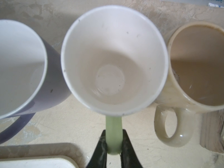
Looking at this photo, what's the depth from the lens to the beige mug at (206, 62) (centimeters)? ~12.8 cm
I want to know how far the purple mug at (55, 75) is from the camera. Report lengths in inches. ~4.0 in
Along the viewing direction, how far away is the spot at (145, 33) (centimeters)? ~8.1 cm
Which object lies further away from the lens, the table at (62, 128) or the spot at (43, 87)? The table at (62, 128)
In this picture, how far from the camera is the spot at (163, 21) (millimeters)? ~195 mm
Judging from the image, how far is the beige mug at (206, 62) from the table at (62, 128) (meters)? ~0.238 m
